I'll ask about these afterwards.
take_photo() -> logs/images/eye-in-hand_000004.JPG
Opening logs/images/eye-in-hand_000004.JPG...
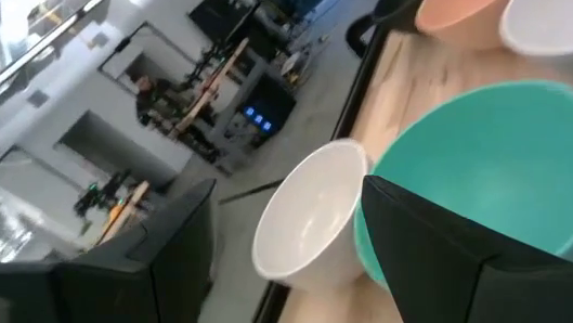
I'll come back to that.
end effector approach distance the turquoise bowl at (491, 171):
13 centimeters
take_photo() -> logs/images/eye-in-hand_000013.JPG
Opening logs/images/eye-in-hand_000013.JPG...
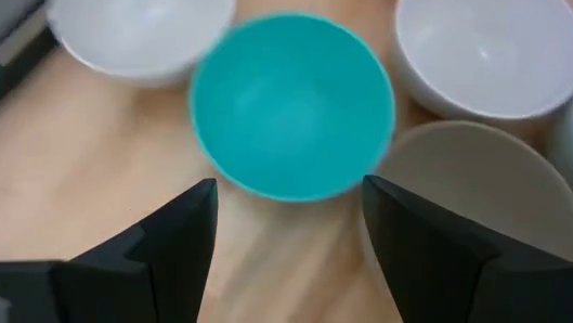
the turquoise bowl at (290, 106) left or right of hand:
right
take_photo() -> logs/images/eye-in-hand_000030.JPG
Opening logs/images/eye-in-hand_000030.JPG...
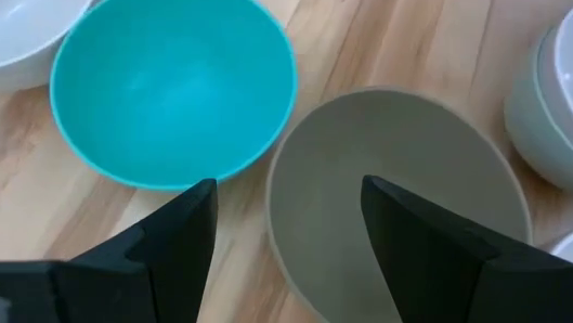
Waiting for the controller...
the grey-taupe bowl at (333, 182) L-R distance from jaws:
5 centimeters to the right
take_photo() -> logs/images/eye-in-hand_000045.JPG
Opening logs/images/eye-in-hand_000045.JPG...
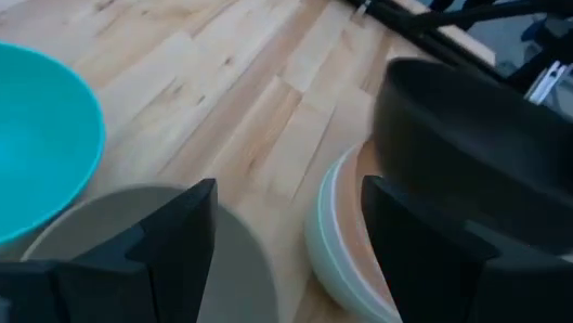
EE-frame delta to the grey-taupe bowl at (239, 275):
2 centimeters to the left, 12 centimeters down, 10 centimeters forward
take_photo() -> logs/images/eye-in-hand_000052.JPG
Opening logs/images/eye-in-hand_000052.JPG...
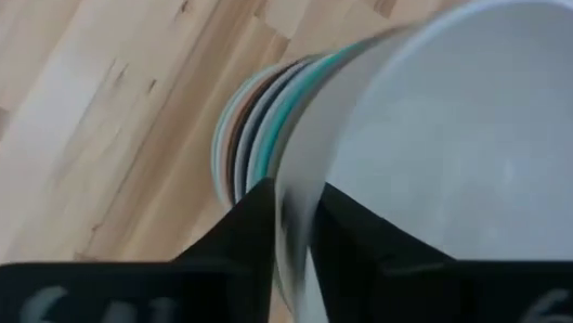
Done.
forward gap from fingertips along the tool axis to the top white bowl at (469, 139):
5 centimeters
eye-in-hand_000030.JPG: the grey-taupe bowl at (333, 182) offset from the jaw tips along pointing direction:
14 centimeters
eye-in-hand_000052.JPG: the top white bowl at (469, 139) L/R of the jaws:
right
